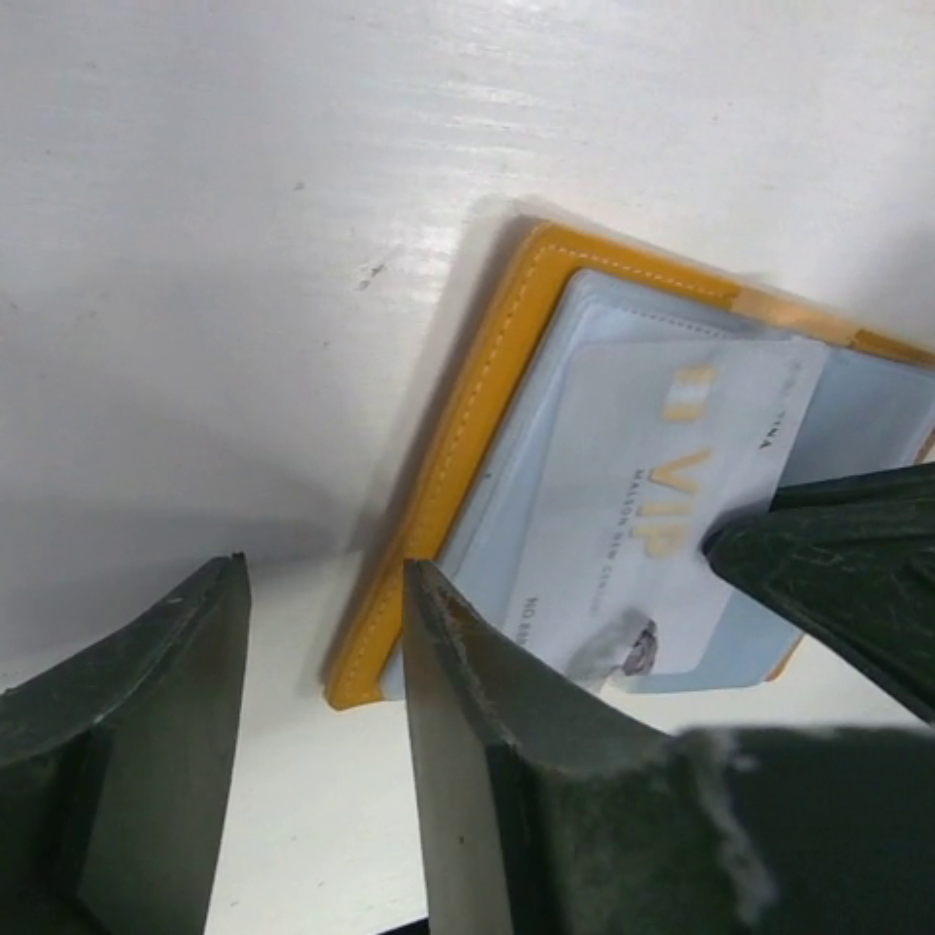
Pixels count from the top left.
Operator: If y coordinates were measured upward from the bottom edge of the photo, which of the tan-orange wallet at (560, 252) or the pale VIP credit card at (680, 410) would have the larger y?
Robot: the tan-orange wallet
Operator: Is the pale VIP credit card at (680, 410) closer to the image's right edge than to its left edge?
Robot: yes
